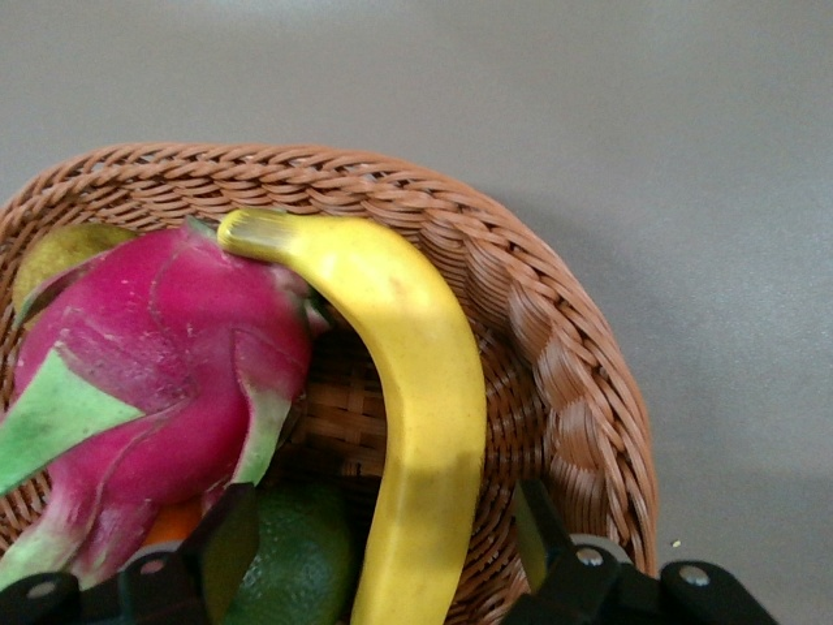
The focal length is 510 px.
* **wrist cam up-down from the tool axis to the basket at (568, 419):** up 0.019 m
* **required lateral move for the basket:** right
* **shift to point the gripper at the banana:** right 0.002 m; up 0.063 m
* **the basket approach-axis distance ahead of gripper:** 0.020 m
